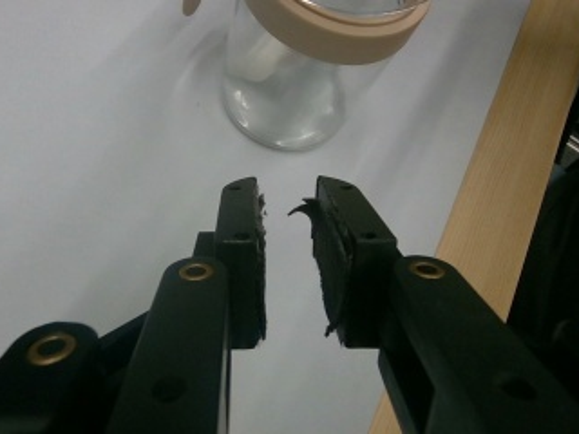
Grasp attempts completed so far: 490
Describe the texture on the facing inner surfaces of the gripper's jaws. Rough, torn and ragged
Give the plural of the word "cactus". Cacti or cactuses
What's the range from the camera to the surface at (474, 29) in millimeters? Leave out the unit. 313
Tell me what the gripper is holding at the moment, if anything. Nothing; the jaws are empty.
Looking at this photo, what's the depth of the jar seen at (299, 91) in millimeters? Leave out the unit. 193
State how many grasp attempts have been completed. 490 grasp attempts have been completed.
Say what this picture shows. An open black gripper points toward a clear container with a beige rim on a white surface with a light wooden edge.
